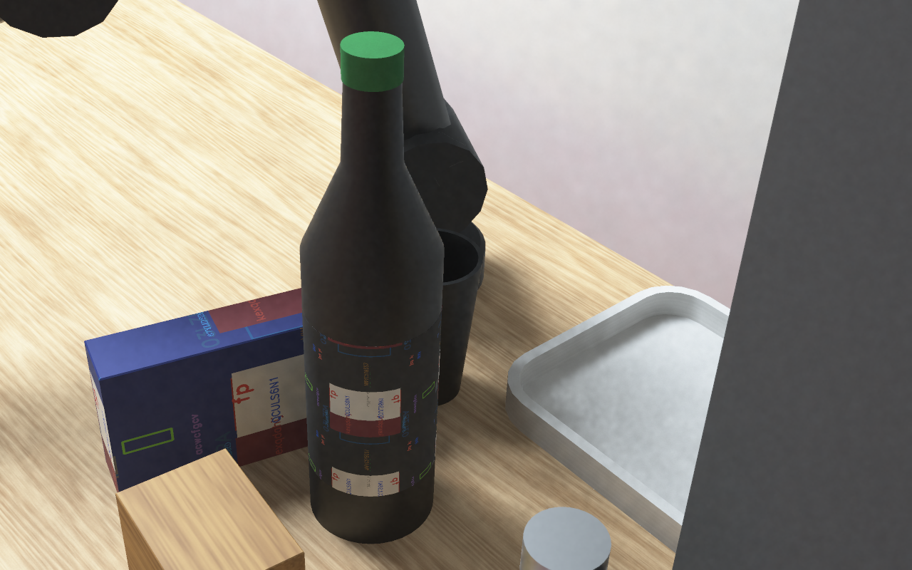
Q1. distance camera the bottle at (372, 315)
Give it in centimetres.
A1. approx. 59.7cm

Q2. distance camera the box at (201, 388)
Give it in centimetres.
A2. approx. 69.4cm

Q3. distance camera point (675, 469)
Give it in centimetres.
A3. approx. 75.3cm

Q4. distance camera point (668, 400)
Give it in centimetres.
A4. approx. 80.8cm

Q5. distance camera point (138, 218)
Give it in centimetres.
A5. approx. 97.0cm

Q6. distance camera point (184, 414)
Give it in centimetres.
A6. approx. 69.8cm

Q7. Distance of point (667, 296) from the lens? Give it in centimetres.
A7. approx. 87.9cm

